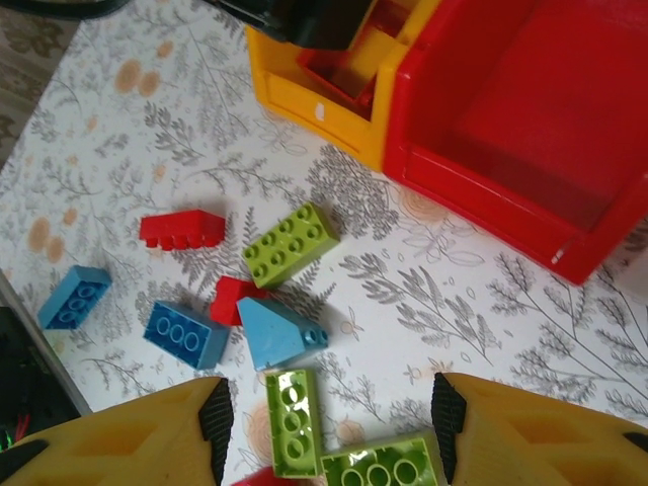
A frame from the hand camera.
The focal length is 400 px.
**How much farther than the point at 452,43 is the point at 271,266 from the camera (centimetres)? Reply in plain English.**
The extra depth of the point at 271,266 over the point at 452,43 is 7.1 centimetres.

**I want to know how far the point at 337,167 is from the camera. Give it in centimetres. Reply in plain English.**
Looking through the camera, the point at 337,167 is about 28.7 centimetres away.

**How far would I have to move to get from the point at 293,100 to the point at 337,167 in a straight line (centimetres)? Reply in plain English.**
The distance of the point at 293,100 from the point at 337,167 is about 5.5 centimetres.

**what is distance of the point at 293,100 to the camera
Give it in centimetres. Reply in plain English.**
The depth of the point at 293,100 is 27.1 centimetres.

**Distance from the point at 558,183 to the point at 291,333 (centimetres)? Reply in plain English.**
The distance of the point at 291,333 from the point at 558,183 is about 17.7 centimetres.

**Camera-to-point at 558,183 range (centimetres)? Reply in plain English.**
Measured from the camera, the point at 558,183 is 22.0 centimetres away.

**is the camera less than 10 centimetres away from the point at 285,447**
No.

